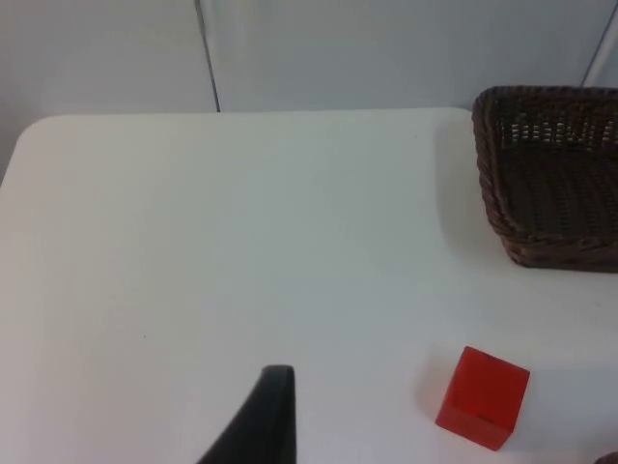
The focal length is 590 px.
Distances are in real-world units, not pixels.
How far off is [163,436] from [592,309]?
372mm

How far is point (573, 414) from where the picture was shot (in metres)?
0.463

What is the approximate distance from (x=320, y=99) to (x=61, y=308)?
34.0 centimetres

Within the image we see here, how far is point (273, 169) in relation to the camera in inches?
24.30

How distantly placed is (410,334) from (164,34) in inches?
14.68

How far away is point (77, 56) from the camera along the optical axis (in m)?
0.606

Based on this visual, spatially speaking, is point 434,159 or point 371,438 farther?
point 434,159

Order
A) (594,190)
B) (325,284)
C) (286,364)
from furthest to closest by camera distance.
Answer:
(594,190) > (325,284) > (286,364)

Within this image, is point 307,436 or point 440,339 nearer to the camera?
point 307,436

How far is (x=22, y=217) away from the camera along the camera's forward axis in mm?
584

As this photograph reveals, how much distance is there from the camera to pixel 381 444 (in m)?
0.451

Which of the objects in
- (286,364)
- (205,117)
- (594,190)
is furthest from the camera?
(205,117)

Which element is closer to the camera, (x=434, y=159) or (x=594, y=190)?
(x=594, y=190)

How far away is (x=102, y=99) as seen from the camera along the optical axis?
2.134 ft

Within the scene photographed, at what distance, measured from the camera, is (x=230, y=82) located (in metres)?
0.635

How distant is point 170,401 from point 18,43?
0.389 meters

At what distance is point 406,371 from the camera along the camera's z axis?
19.08 inches

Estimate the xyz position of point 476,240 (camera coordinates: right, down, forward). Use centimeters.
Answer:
(15.4, -0.3, 56.1)

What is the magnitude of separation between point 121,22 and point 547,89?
41.5 cm

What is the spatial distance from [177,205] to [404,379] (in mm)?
278

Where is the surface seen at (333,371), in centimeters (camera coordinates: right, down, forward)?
(1.7, 10.5, 48.5)

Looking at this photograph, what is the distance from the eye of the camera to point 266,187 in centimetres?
60.3

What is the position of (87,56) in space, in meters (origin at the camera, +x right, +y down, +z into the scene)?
(-0.229, -0.189, 0.606)
